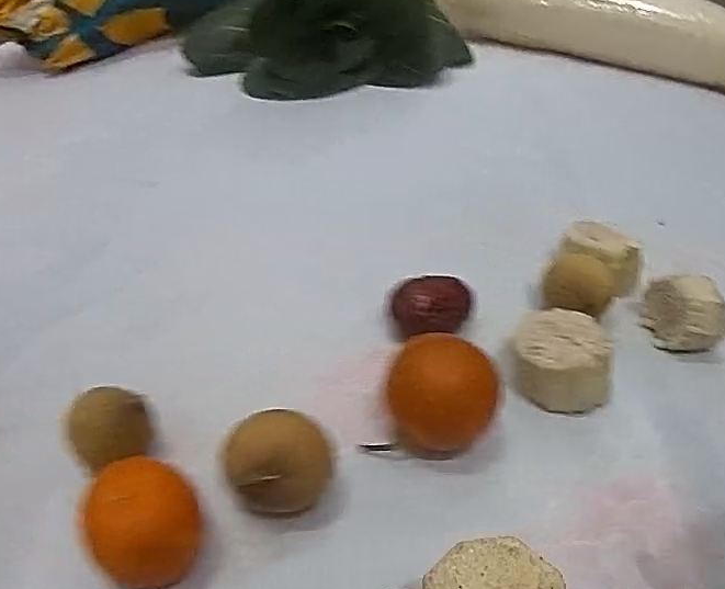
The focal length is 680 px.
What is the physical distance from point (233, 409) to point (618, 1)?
403 mm

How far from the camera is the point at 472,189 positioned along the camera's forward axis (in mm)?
301

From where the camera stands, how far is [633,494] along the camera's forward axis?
6.85 inches

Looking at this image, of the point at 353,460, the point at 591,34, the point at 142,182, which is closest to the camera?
the point at 353,460

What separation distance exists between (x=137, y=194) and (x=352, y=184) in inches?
3.84

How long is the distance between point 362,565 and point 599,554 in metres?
0.062

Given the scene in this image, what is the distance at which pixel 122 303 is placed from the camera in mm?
237

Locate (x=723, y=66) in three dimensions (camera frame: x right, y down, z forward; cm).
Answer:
(25.6, -18.7, 43.9)

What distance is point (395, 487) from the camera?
176 millimetres

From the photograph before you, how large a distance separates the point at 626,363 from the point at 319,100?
238mm

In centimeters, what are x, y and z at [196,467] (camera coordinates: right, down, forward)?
(-4.7, 4.6, 18.1)

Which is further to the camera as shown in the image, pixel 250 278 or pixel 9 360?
pixel 250 278

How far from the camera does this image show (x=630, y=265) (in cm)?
24.0

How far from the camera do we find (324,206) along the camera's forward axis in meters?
0.285

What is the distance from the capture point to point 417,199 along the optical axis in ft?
0.960

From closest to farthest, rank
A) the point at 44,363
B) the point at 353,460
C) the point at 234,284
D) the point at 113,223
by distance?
1. the point at 353,460
2. the point at 44,363
3. the point at 234,284
4. the point at 113,223

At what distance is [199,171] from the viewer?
12.28 inches

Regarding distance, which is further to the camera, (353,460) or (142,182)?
(142,182)

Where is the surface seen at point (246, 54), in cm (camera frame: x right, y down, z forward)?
(-7.6, -15.3, 40.5)

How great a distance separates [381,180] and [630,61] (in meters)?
0.267

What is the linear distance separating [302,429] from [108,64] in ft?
1.287

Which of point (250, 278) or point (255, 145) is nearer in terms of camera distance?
point (250, 278)

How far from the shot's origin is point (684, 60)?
0.442m
